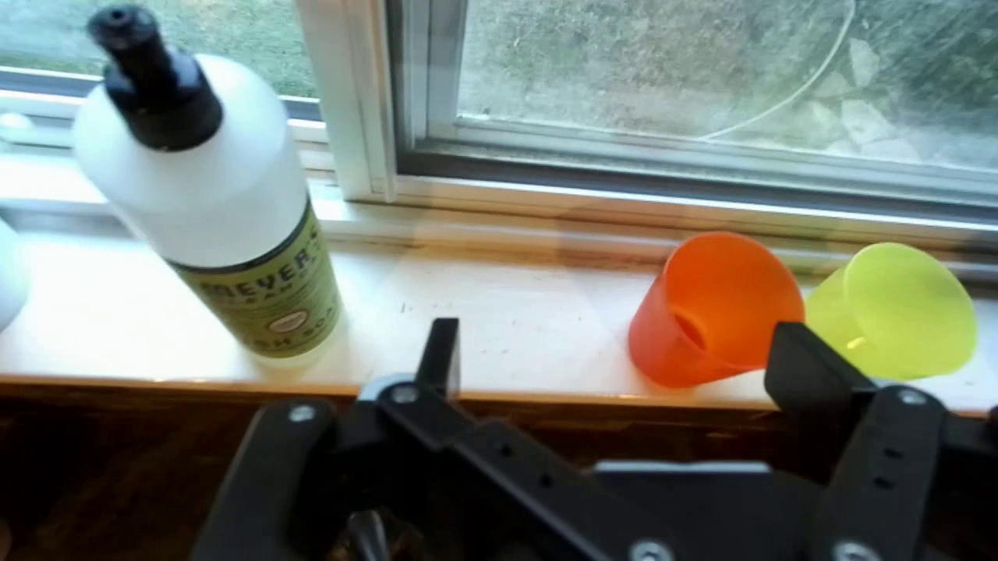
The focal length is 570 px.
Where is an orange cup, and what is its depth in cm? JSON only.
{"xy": [713, 308], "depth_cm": 36.1}
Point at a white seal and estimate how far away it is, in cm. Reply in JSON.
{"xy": [507, 335], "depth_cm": 36.1}
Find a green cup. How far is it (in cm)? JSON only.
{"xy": [897, 312], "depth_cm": 33.7}
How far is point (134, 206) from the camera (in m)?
0.176
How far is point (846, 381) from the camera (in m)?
0.126
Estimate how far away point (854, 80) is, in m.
0.354
